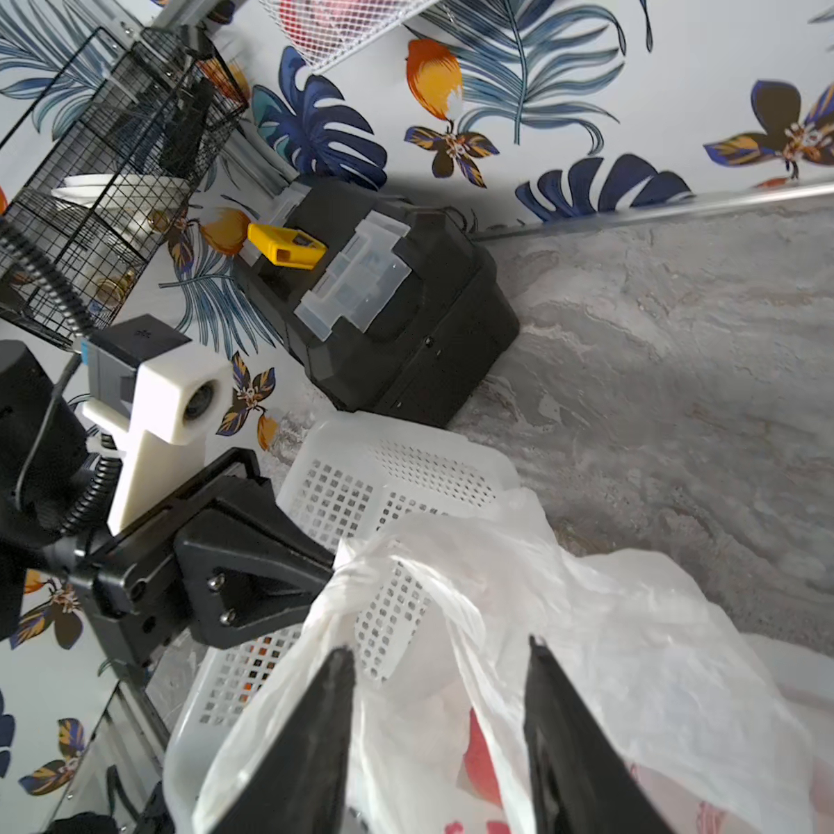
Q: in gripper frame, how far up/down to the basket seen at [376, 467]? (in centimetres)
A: 19.9 cm down.
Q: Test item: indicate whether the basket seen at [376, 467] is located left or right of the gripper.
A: Left.
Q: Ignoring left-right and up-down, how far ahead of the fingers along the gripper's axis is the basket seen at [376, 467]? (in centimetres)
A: 37.5 cm.
